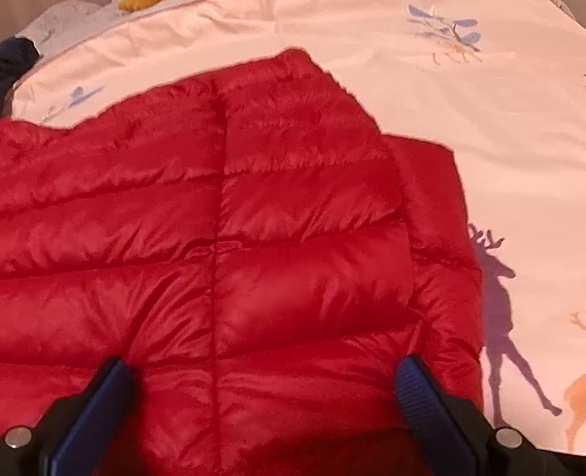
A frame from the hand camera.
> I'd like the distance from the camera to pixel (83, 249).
12.8 centimeters or so.
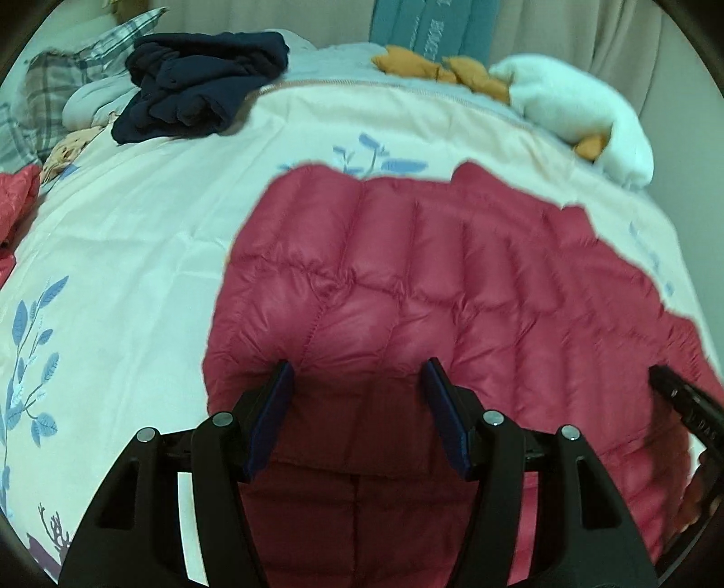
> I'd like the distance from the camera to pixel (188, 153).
29.7 centimeters or so.
